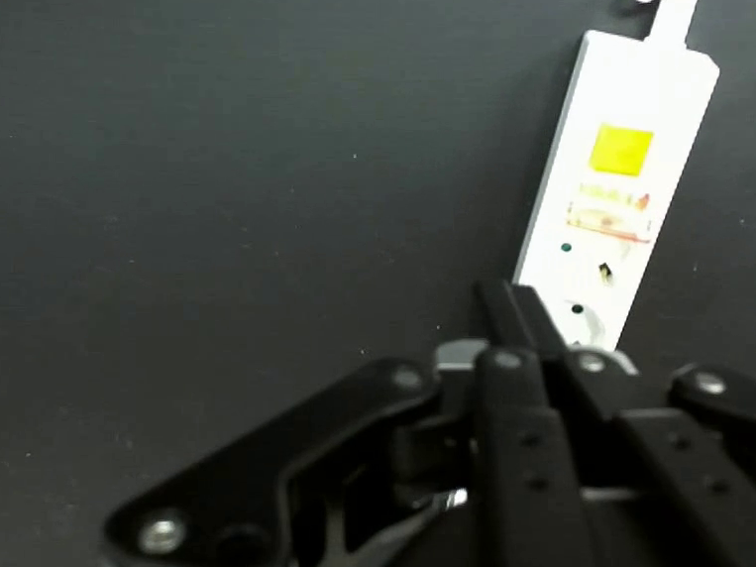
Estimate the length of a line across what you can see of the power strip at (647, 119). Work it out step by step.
Real size ≈ 5.5 cm
Edges: (567, 89), (695, 138)
Size in pixels = √((695 − 567)² + (138 − 89)²) = 137 px
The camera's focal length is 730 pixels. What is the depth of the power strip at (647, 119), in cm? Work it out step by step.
Depth = focal length × real size / size in pixels = 730 × 5.5 / 137 = 29.3 cm
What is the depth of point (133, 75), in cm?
36.2
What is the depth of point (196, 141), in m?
0.37
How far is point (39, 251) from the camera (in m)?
0.42
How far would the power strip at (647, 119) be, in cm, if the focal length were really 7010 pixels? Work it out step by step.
Depth = focal length × real size / size in pixels = 7010 × 5.5 / 137 = 281.4 cm
